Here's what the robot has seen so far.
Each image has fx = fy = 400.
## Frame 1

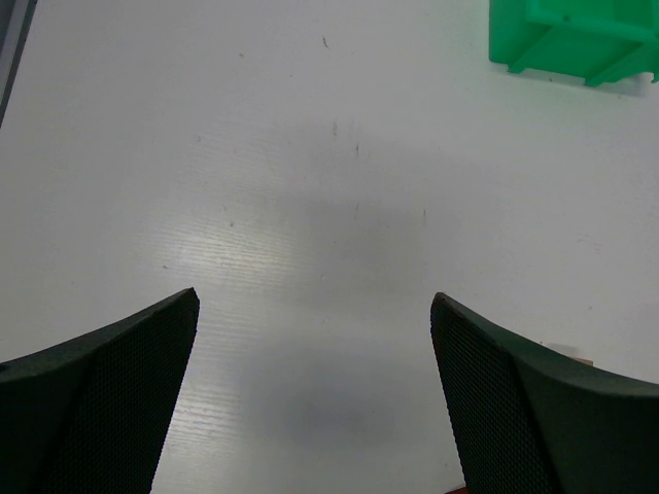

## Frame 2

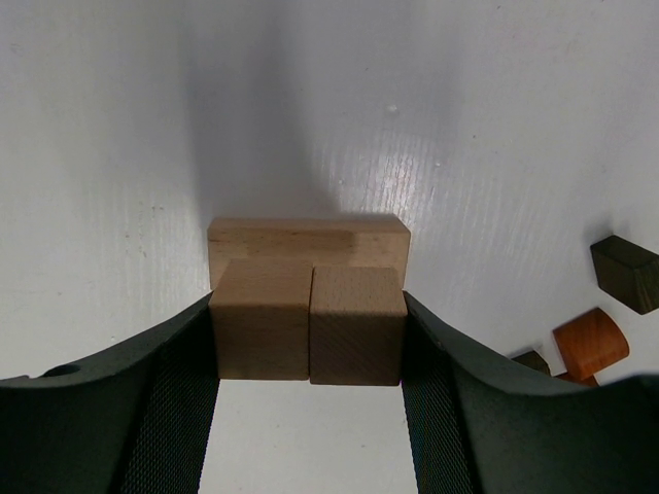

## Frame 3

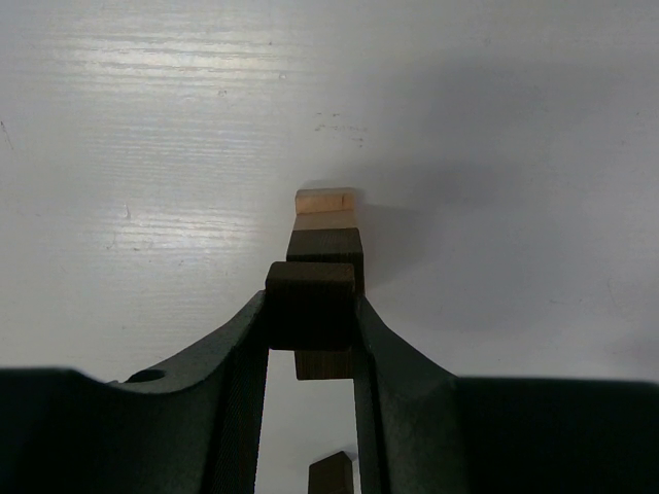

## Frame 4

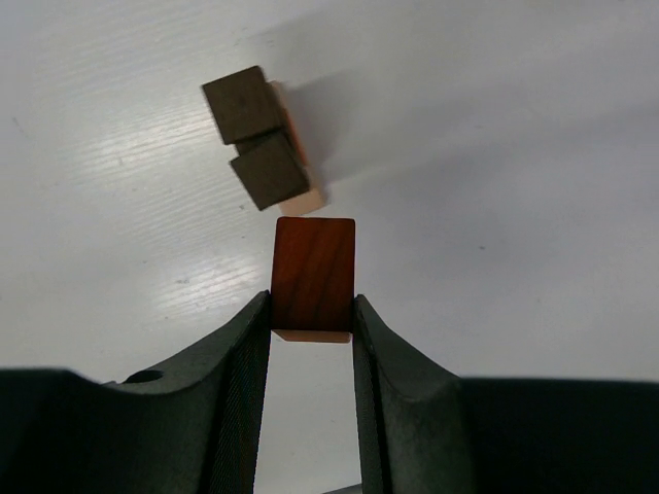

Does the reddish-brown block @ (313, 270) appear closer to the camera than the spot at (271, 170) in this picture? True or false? true
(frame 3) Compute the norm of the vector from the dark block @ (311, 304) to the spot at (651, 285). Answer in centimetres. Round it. 22
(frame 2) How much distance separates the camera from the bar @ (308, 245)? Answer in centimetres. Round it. 18
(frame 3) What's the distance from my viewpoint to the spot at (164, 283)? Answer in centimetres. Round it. 24
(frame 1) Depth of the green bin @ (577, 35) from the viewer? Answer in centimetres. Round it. 35
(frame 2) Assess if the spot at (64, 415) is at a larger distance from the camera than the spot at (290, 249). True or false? false
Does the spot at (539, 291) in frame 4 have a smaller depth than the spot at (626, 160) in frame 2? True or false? false
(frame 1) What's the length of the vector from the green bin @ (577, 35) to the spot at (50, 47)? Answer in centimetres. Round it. 46
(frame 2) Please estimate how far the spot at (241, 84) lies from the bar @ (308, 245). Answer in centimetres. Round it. 7
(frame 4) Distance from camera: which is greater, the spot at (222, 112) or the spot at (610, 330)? spot at (610, 330)
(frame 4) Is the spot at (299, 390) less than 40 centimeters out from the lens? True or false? true
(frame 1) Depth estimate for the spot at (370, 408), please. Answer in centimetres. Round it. 34
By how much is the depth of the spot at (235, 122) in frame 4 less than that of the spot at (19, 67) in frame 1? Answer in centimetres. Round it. 15
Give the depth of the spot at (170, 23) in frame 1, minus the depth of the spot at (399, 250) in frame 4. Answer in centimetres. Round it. 6
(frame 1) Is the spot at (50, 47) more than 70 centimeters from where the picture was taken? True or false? false
